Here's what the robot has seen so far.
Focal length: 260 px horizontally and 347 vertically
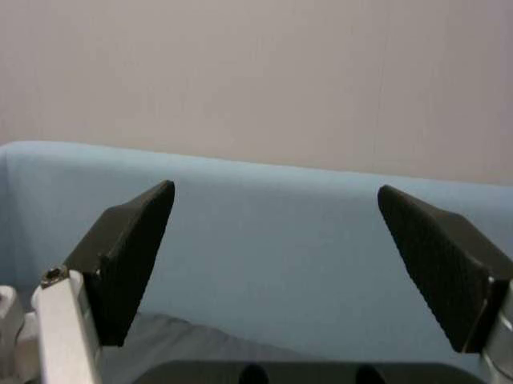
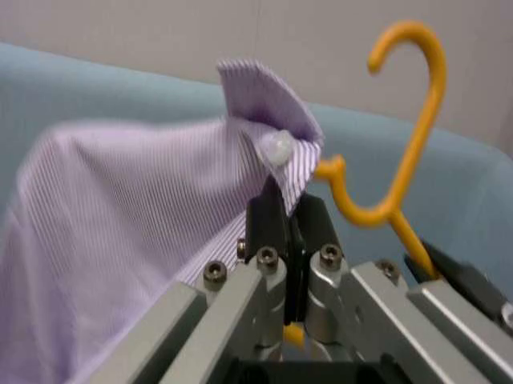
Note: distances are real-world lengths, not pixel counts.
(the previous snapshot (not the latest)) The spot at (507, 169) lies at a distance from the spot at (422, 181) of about 0.228 meters.
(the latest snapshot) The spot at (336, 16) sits 0.572 meters from the camera.
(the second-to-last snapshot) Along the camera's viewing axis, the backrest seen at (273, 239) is 0.679 meters out.
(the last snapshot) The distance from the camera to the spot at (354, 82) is 0.615 meters.
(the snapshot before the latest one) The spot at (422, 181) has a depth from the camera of 0.615 meters.
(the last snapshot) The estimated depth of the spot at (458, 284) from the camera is 0.185 meters.
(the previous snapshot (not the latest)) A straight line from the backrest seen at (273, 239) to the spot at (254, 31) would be 0.432 meters long.
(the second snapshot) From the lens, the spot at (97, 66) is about 0.570 meters away.
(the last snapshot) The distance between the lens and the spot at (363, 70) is 0.605 meters.
